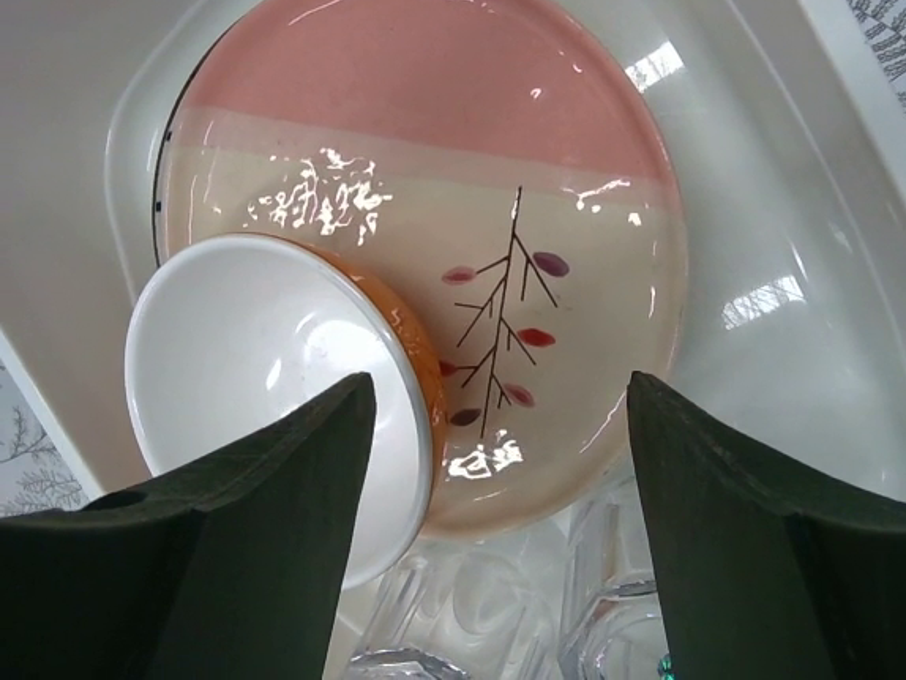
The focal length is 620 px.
Ignoring sideways offset, the plate at column 408, row 115 is ahead of the fingertips along the tool axis by 10.6 cm.
To bring the tool in line with the plate at column 408, row 115, nudge it left.
